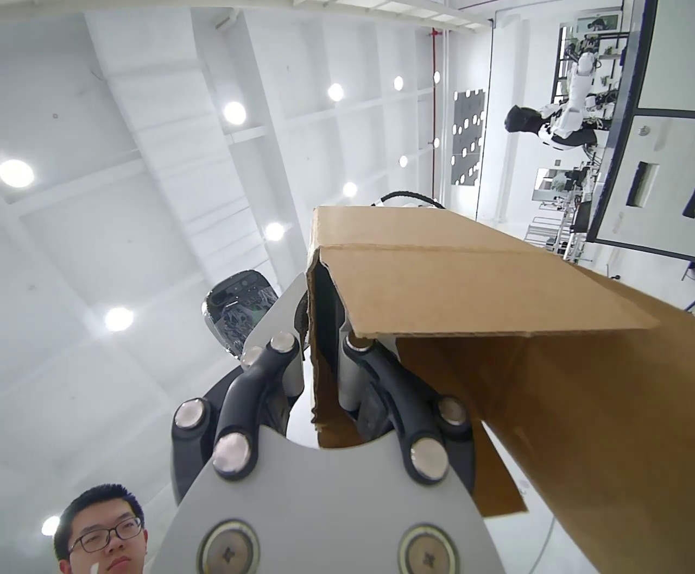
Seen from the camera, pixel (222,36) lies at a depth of 132.2 in.
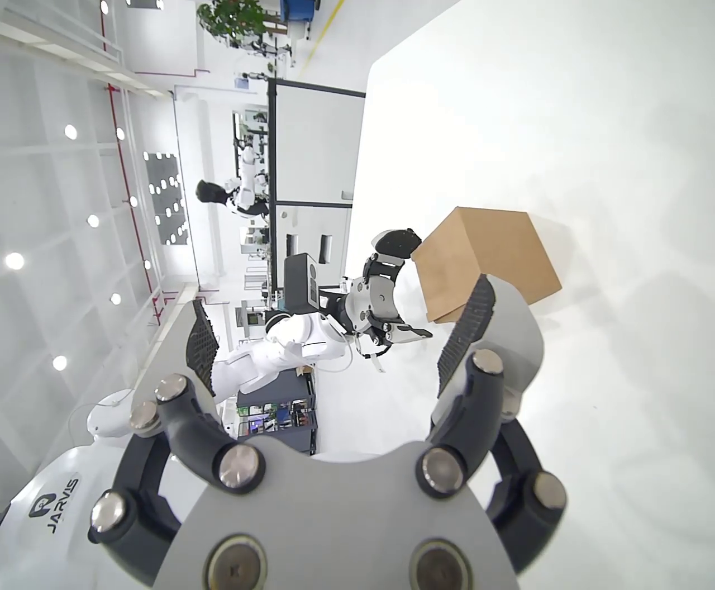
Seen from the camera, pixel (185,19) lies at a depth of 185.4 in.
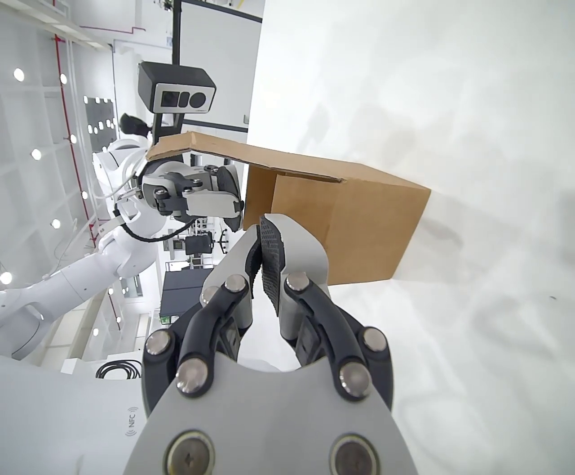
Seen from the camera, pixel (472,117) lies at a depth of 4.7 in.
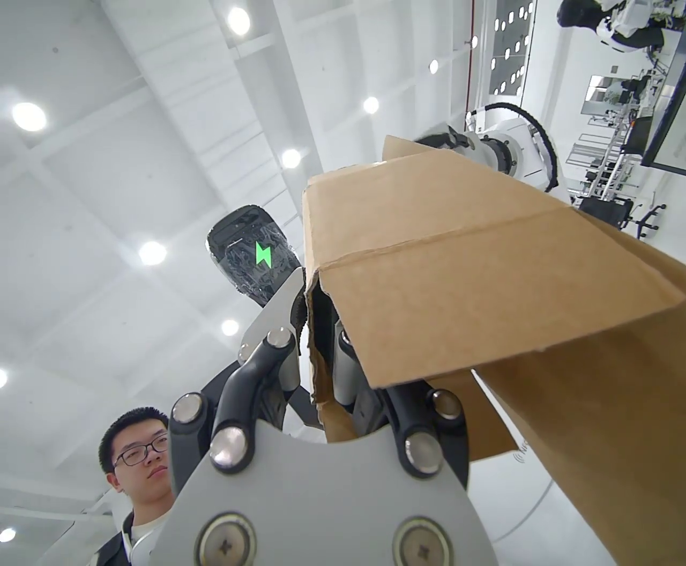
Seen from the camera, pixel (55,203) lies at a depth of 99.8 in.
